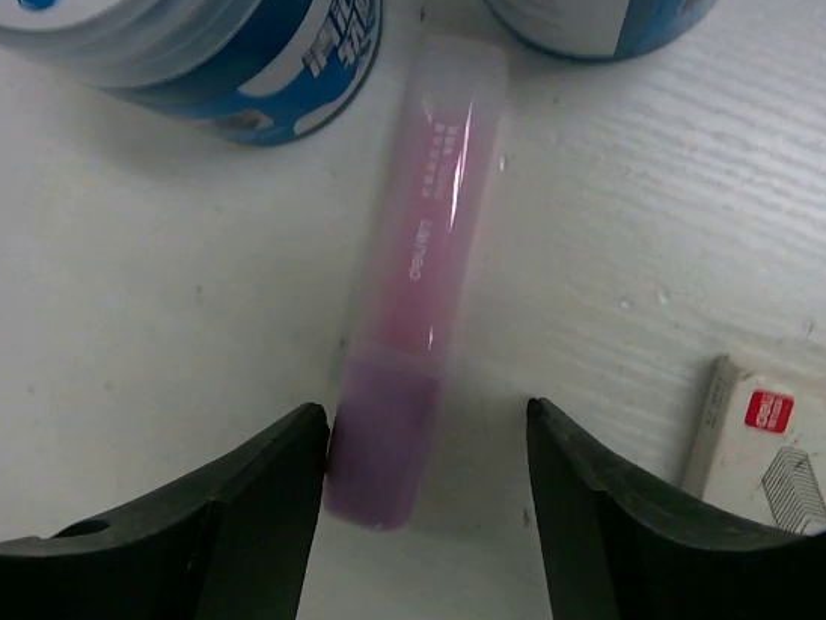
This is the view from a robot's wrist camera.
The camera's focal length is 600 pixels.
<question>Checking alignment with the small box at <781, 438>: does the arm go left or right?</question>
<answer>right</answer>
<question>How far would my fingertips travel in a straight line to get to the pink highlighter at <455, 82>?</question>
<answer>Estimated at 0.083 metres.</answer>
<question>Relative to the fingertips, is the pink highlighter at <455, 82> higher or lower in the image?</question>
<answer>In the image, the pink highlighter at <455, 82> appears higher than the fingertips.</answer>
